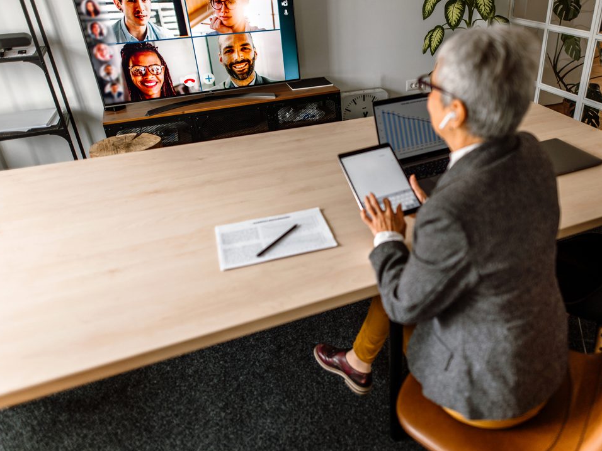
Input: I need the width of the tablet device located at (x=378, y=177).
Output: About 0.16 metres across.
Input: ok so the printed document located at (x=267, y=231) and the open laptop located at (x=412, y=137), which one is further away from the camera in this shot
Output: The more distant is the open laptop.
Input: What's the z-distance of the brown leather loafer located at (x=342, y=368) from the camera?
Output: The brown leather loafer located at (x=342, y=368) sits about 1.62 metres away.
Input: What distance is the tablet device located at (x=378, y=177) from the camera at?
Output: It's about 1.44 metres away.
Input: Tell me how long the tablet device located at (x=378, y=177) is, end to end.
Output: I'd say 0.24 metres.
